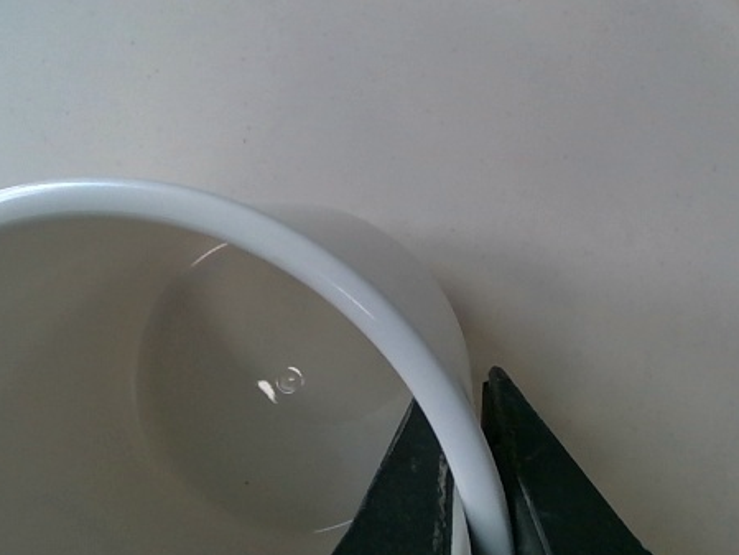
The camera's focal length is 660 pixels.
Query: Tell me the distance between the camera and the plate at (543, 86). Use cm.
Result: 17.4cm
Query: Looking at this photo, what's the depth of the point at (249, 394), in cm?
Result: 16.8cm
Query: At what distance from the camera does the point at (224, 499) appear, in cm?
Result: 16.6cm
Query: Please report the distance between the lens and the point at (306, 447). Use cm.
Result: 16.7cm
